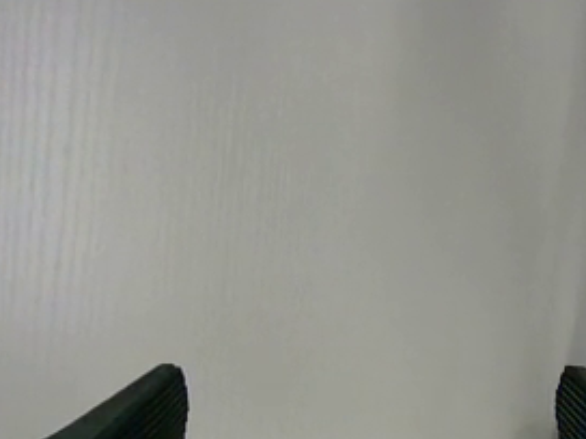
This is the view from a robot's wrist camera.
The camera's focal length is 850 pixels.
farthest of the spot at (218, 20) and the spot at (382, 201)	The spot at (382, 201)
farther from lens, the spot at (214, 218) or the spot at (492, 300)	The spot at (492, 300)
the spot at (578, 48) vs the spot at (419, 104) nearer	The spot at (419, 104)
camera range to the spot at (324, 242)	0.395 meters
